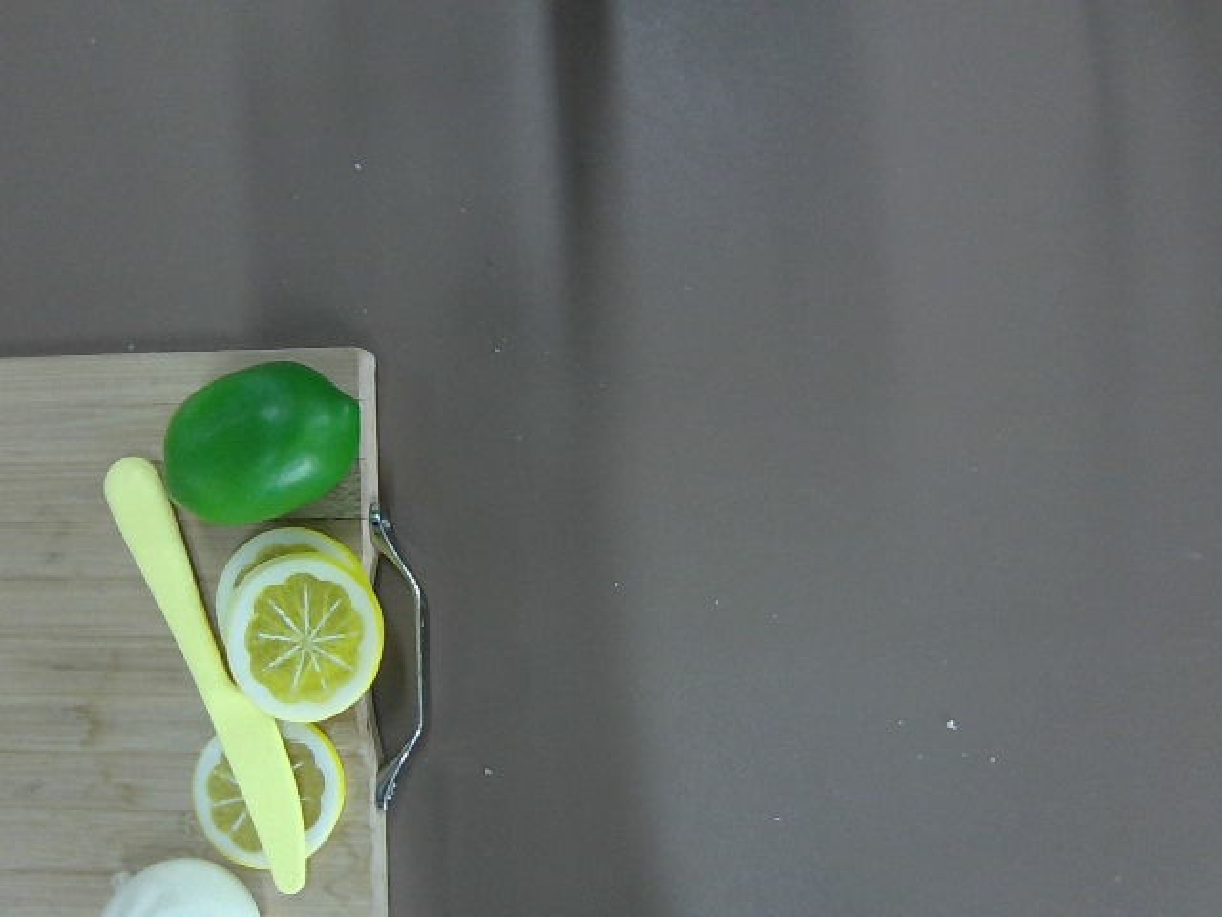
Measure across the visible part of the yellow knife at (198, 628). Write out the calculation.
Real span ~ 16.6 cm
Edge pixels: (124, 460), (305, 871)
Span in pixels = sqrt((305 - 124)**2 + (871 - 460)**2) = 449 px
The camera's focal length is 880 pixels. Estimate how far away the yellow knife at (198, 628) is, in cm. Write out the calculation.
Depth = focal length * real span / span in pixels = 880 * 16.6 / 449 = 32.5 cm
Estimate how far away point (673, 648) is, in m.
0.337
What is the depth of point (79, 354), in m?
0.356
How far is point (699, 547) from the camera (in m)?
0.337
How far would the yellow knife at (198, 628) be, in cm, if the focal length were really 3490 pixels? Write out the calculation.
Depth = focal length * real span / span in pixels = 3490 * 16.6 / 449 = 129.0 cm
